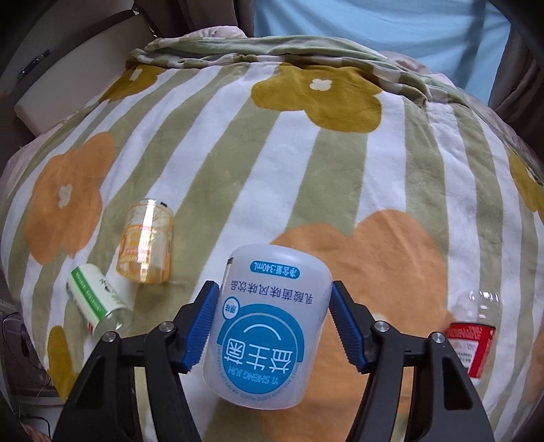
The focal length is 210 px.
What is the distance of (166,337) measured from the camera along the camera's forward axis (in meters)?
0.064

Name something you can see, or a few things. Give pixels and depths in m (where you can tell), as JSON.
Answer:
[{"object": "orange-tinted clear bottle", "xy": [146, 241]}, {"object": "red-labelled clear bottle", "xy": [476, 337]}, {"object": "cup", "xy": [269, 326], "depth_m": 0.080}, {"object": "green-labelled bottle", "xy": [97, 296]}, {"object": "flowered blanket", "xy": [306, 153], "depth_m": 0.260}]

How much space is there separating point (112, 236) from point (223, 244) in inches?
7.16

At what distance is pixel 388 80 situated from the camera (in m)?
0.293

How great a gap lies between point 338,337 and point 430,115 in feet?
1.372

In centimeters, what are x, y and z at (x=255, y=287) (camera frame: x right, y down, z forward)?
(-0.8, 2.4, 8.7)

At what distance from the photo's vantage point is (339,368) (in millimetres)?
159

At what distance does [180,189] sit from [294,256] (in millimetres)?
224

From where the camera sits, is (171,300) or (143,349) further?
(171,300)

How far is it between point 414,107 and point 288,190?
0.314 metres

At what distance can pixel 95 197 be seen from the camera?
0.266m

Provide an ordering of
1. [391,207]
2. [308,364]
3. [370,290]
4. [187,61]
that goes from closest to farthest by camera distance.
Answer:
[308,364] → [370,290] → [391,207] → [187,61]

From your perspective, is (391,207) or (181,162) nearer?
(391,207)

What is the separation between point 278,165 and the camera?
25.7 centimetres

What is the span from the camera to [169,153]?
0.936ft

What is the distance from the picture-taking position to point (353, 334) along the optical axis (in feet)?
0.238

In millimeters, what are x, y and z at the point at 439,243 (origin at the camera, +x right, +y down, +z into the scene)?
(205, 15, 197)

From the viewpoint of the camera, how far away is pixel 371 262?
0.199 meters
